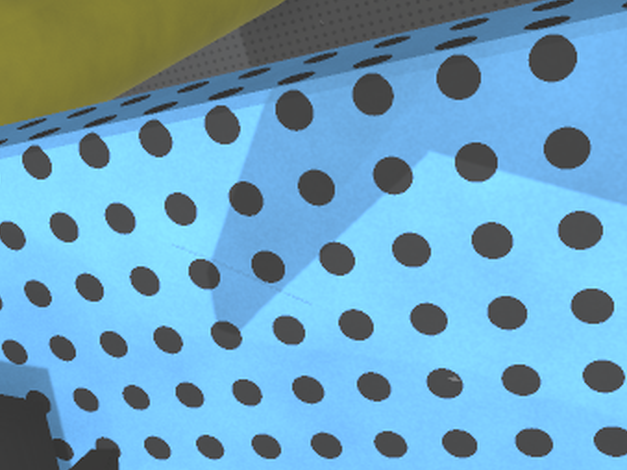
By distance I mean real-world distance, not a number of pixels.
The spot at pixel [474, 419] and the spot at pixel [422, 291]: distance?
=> 2.9 centimeters.
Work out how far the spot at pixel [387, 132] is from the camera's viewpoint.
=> 14.1 centimeters.
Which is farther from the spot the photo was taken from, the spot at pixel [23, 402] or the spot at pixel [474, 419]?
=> The spot at pixel [23, 402].
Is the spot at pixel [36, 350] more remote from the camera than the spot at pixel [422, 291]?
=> Yes.
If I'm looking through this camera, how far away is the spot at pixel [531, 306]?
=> 14.6 centimeters.
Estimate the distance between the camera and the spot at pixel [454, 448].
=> 16.5 centimeters.
